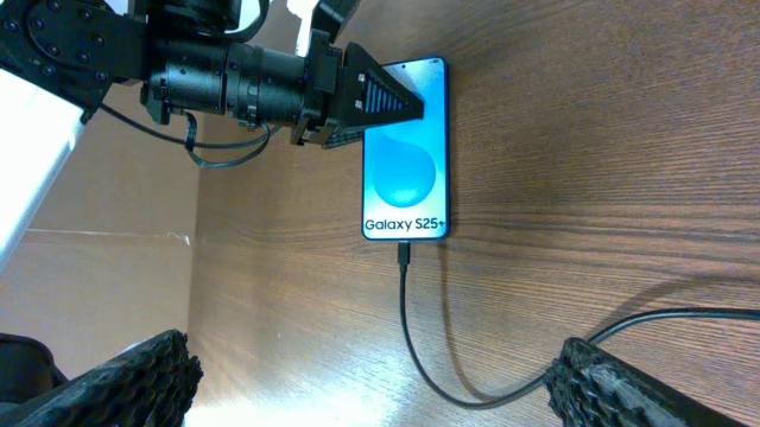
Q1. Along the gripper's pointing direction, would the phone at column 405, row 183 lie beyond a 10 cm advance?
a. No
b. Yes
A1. b

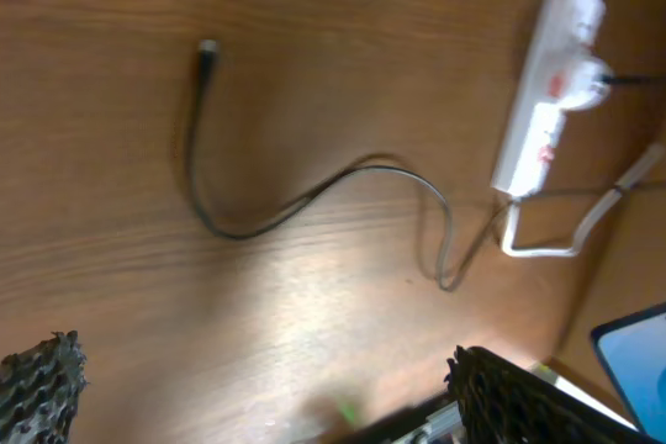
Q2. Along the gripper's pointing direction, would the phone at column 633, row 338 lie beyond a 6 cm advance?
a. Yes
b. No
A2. a

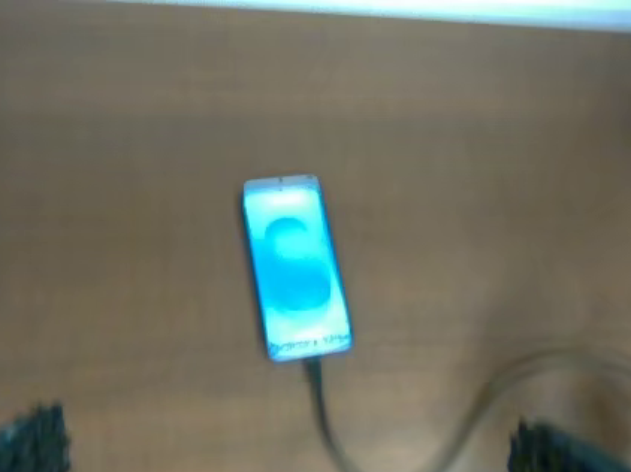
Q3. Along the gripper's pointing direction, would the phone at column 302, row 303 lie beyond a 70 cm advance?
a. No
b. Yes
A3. a

